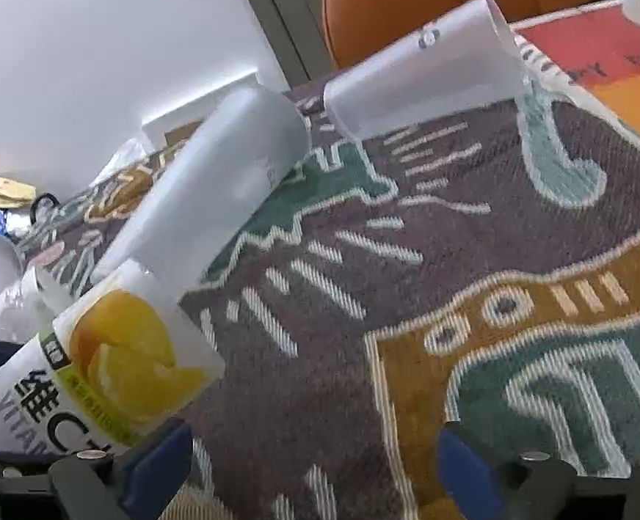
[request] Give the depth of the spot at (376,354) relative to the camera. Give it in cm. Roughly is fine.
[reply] 24
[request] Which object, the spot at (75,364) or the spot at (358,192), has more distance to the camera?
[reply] spot at (358,192)
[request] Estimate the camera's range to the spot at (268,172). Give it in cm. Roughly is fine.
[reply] 38
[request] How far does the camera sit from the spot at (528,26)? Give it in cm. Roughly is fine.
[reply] 55
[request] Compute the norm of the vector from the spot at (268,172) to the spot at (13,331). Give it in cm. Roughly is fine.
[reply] 20
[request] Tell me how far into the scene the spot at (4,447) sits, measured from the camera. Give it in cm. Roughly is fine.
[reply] 17
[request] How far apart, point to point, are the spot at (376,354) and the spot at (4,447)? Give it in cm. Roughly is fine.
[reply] 16
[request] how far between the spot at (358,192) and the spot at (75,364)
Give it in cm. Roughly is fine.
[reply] 23
